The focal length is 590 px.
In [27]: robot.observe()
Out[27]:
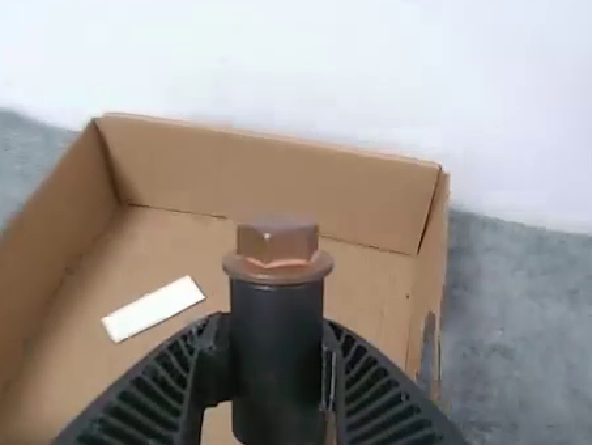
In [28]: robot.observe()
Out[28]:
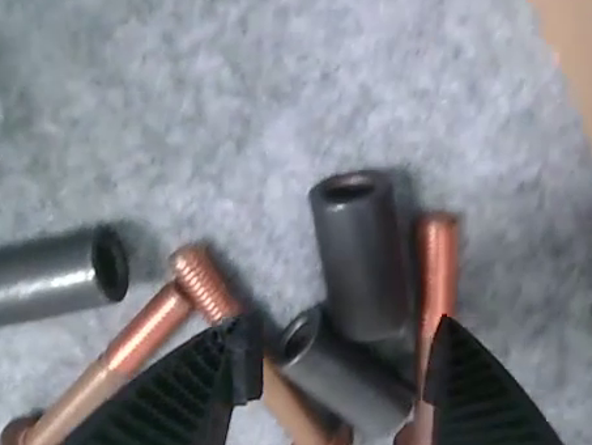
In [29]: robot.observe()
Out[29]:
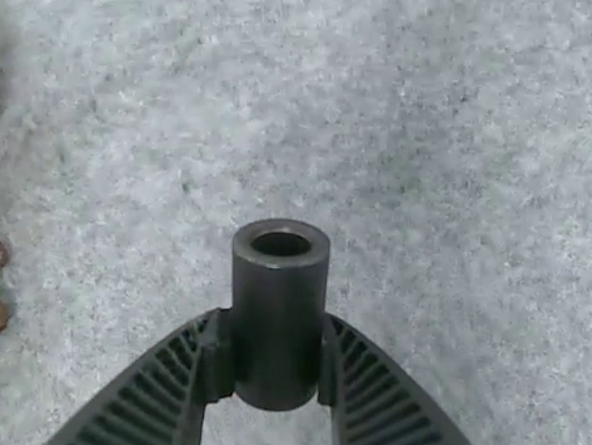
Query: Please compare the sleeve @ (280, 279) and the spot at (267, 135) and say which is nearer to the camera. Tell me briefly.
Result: The sleeve @ (280, 279) is nearer the lens.
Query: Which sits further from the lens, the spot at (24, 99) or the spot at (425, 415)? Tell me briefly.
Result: That's the spot at (24, 99).
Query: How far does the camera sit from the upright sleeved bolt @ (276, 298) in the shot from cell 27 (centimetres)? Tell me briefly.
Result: Roughly 10.8 centimeters.
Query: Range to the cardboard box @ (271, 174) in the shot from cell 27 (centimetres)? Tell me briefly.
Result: I'd say 31.6 centimeters.
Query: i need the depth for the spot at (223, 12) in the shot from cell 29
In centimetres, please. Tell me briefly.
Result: Roughly 32.6 centimeters from the viewpoint.
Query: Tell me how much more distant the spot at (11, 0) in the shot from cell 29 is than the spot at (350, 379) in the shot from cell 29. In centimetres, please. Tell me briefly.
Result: The spot at (11, 0) in the shot from cell 29 is farther by 23.5 centimeters.
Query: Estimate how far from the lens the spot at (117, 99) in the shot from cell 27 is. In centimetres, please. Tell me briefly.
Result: The depth is 40.0 centimeters.
